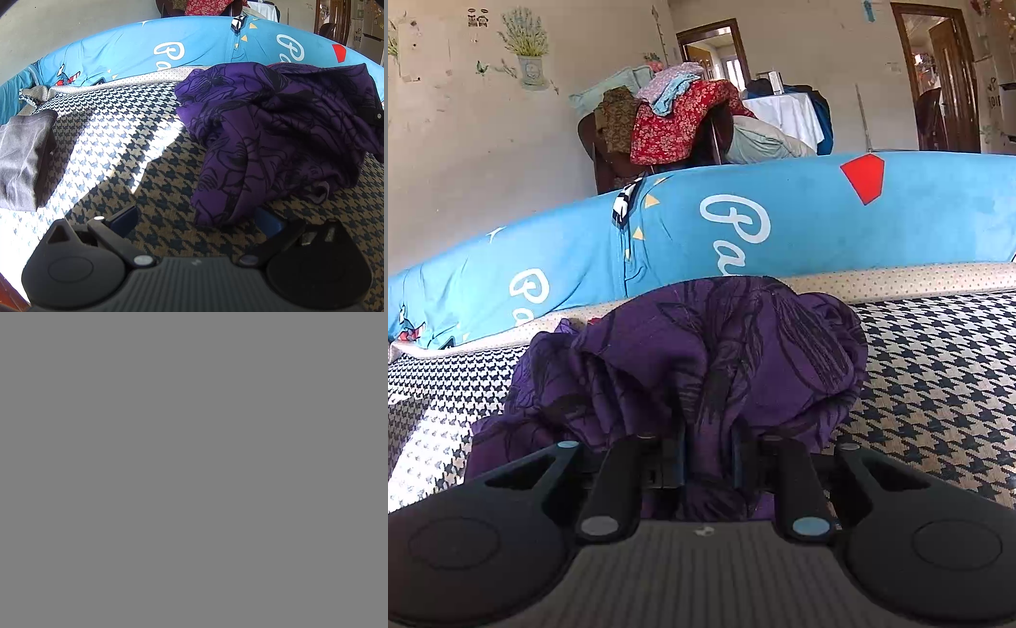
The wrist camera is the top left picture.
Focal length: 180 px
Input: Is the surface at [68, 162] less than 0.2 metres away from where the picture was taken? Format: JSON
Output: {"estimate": false}
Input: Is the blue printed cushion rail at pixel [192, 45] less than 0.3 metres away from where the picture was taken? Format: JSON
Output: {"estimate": false}
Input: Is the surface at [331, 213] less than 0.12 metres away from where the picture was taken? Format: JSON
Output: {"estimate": false}
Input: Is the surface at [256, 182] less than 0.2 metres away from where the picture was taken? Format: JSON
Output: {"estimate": true}
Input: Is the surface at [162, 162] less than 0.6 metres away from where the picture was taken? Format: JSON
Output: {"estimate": true}
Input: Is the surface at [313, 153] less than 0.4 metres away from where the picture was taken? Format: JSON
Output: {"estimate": true}
